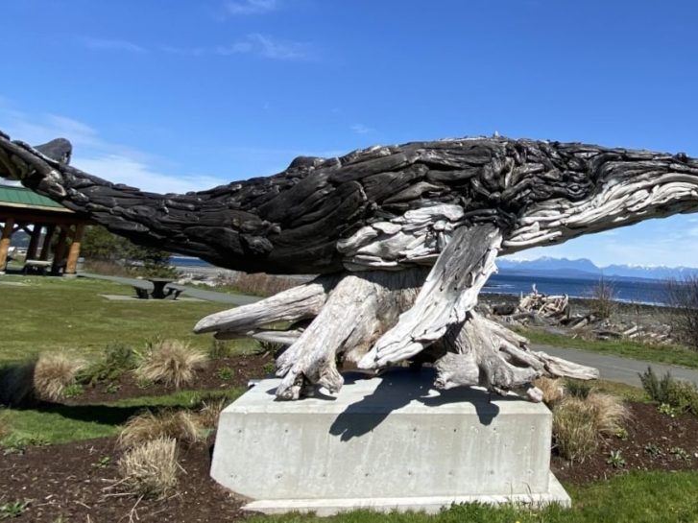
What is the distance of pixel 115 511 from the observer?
3.73 meters

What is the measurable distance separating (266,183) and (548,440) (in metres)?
3.53

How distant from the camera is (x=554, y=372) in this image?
5.25m

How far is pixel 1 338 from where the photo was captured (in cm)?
1023

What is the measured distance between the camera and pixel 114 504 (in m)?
3.82

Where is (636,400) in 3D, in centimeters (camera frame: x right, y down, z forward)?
(407, 197, 759)

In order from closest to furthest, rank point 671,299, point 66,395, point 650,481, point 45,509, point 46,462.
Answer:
point 45,509 < point 46,462 < point 650,481 < point 66,395 < point 671,299

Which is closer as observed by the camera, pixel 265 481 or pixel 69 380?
pixel 265 481

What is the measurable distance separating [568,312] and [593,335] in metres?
5.32

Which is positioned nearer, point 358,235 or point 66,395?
point 358,235

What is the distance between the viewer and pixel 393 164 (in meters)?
4.92

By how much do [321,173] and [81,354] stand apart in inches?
257

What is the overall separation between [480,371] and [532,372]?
1.48ft

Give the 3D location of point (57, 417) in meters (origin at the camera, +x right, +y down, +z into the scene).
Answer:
(-3.34, 1.79, 5.99)

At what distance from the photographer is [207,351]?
9.63m

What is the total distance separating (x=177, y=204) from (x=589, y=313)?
22.9m

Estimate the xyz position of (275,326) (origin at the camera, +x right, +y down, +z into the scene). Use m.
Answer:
(-2.14, 1.89, 15.27)

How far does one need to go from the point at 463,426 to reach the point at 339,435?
3.51 ft

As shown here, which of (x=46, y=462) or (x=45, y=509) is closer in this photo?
(x=45, y=509)

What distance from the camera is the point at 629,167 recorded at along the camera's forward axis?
17.0 feet

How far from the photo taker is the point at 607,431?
5.93 meters

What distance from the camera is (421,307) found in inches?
166

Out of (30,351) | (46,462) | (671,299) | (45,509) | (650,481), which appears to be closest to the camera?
(45,509)
